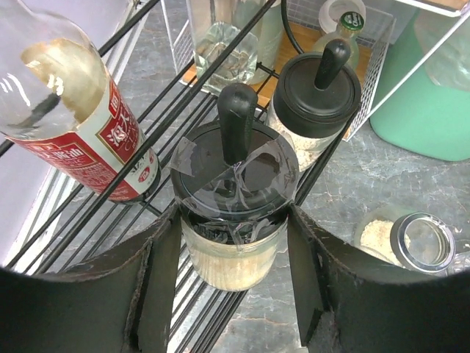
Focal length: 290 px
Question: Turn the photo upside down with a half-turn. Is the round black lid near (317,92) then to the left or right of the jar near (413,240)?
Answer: right

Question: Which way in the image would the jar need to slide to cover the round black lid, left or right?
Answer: left

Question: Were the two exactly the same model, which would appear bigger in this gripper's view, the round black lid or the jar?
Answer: the round black lid

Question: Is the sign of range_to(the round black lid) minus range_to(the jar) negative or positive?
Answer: negative

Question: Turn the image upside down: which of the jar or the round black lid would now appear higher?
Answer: the jar

